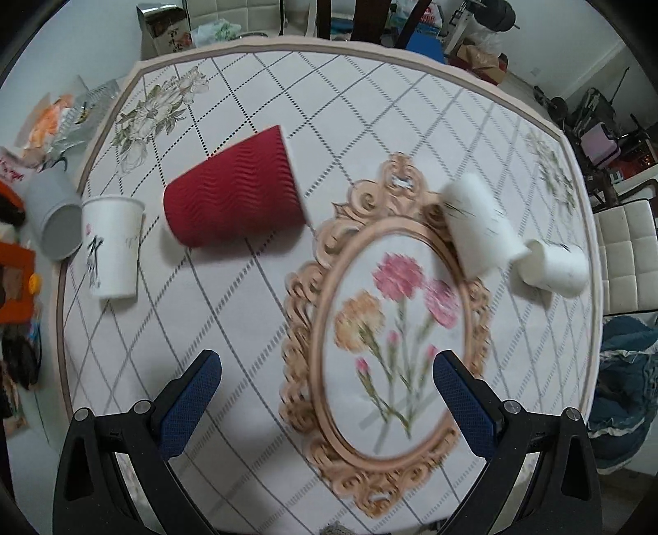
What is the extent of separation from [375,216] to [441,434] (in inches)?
9.36

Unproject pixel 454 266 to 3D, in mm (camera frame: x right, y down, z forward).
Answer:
(129, -14, 235)

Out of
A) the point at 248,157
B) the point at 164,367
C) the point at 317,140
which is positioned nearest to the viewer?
the point at 248,157

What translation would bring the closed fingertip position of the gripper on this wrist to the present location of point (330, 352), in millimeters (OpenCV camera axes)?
(2, 27, 86)

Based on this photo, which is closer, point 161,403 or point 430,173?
point 161,403

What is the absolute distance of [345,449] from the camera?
204mm

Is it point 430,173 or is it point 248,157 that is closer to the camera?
point 248,157

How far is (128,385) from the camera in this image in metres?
0.19

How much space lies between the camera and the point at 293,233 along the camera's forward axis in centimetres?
22.4

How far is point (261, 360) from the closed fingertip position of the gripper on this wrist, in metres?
0.10

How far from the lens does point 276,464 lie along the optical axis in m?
0.20

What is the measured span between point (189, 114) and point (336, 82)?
0.19 metres

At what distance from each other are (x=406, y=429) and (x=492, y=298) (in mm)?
166

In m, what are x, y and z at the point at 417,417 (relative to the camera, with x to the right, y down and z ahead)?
(0.089, 0.137, 0.214)

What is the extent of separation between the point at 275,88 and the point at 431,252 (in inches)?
10.47

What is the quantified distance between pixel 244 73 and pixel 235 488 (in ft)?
1.64

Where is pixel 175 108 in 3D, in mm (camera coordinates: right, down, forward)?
(-197, -223, 229)

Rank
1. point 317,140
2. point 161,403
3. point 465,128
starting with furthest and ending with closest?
1. point 465,128
2. point 317,140
3. point 161,403

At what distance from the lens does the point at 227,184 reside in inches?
5.93

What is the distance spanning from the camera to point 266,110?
0.779ft

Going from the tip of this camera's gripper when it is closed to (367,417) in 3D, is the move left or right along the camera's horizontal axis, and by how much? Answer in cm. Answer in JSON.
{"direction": "right", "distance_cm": 3.6}

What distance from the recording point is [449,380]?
9.5 centimetres

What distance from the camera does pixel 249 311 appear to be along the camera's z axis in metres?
0.21

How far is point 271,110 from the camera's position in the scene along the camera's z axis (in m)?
0.24

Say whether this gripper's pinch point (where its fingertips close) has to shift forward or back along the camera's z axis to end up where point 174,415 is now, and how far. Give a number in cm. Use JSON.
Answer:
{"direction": "back", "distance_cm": 6.2}

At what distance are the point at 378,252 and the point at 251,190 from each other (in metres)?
0.13

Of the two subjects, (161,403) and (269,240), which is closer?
(161,403)
